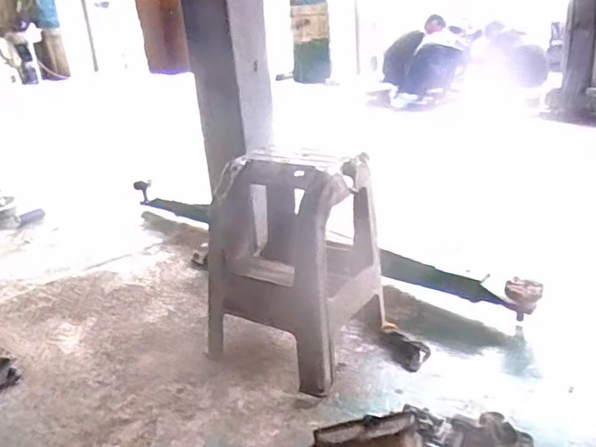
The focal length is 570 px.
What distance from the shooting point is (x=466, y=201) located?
1.911m

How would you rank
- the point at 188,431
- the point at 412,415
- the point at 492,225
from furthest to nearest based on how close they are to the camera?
the point at 492,225 → the point at 188,431 → the point at 412,415

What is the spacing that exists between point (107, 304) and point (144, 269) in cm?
25.3

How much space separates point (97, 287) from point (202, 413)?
918 millimetres

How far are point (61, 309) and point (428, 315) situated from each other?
133.4 cm

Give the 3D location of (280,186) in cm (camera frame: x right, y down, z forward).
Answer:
(-5.6, -11.7, 180.8)

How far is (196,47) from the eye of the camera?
1912 mm

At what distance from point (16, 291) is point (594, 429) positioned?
6.719 ft

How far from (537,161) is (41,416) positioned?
1637 millimetres

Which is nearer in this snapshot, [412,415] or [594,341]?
[412,415]

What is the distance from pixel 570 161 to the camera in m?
1.769

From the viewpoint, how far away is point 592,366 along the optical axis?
5.239ft

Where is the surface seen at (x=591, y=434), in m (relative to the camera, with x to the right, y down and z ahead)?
(0.683, 0.493, 1.393)

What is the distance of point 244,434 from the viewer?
1.454 metres

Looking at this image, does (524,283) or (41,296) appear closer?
(524,283)

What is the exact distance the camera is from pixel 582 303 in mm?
1708

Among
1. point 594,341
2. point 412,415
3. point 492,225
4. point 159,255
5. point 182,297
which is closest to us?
point 412,415

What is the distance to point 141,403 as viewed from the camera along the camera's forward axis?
1600mm

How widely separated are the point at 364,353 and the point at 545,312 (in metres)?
0.550

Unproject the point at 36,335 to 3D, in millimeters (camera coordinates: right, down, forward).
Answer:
(-924, 395, 1964)

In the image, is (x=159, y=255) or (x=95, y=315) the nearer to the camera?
(x=95, y=315)

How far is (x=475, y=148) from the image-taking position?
1851mm

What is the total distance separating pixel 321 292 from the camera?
1.544m
